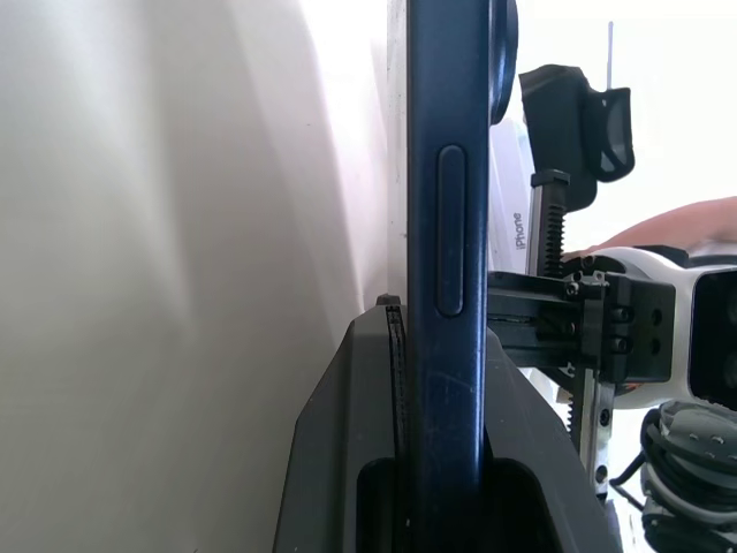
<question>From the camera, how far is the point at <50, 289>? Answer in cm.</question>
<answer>about 7.0 cm</answer>
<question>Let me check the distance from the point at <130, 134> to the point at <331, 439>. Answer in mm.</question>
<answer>about 67 mm</answer>
